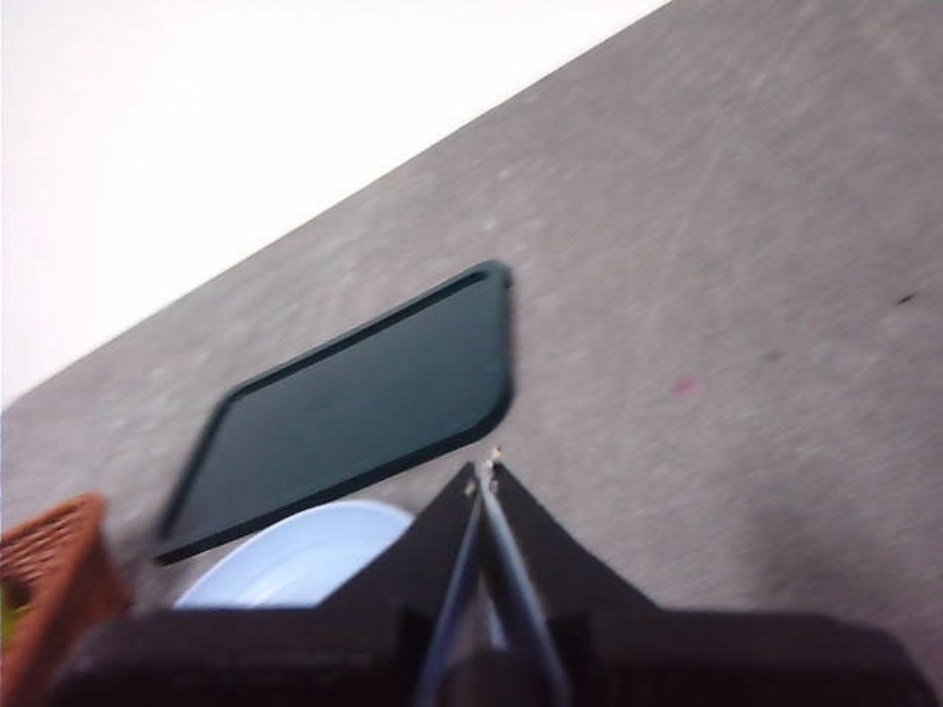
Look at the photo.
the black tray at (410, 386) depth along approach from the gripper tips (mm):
254
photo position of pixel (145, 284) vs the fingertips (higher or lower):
higher
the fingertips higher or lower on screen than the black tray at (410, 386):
lower
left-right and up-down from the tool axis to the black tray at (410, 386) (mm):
left by 43 / down by 89
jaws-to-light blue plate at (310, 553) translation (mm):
left by 85 / down by 138 / forward by 164
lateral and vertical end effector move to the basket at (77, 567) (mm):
left by 212 / down by 159
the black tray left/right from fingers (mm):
left by 43
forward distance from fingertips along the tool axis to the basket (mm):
180
